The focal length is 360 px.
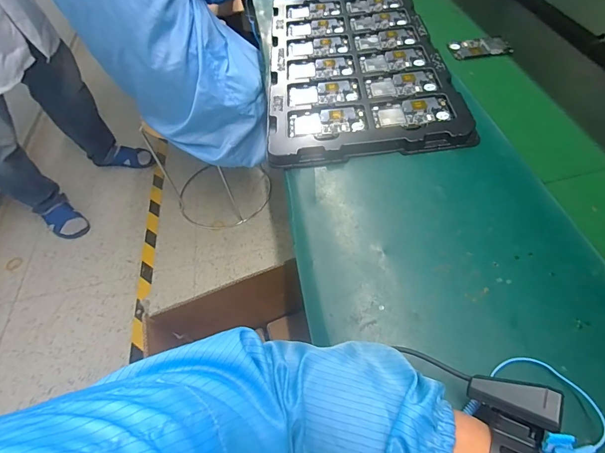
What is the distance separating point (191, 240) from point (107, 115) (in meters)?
0.652

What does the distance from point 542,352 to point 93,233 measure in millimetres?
1481

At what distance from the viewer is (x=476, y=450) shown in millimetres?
268

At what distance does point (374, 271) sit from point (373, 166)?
0.586ft

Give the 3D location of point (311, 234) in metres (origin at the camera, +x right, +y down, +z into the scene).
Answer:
(0.015, 0.009, 0.479)

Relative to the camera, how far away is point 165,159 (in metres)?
1.640

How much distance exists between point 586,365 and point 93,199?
63.66 inches

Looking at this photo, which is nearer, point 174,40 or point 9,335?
point 174,40

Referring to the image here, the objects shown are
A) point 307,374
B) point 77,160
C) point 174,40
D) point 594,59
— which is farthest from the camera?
point 77,160

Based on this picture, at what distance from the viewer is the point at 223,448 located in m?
0.225

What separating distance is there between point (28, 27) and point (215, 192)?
2.392ft

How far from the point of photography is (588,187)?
456 mm

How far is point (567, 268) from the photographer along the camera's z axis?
1.296 ft

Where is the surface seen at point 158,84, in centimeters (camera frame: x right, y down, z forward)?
(-36.2, -36.8, 94.4)

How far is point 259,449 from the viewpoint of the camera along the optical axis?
0.251 meters

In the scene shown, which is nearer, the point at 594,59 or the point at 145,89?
the point at 594,59

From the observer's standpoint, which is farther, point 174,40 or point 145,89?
point 145,89

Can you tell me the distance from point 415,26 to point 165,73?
24.00 inches

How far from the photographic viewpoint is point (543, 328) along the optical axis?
365mm

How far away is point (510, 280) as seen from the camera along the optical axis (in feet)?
1.309

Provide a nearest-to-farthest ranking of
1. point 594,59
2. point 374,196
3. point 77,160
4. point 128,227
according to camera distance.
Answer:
1. point 374,196
2. point 594,59
3. point 128,227
4. point 77,160

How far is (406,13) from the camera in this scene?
75.5cm

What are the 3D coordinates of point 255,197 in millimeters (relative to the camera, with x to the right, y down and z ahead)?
(-176, -119, 1434)
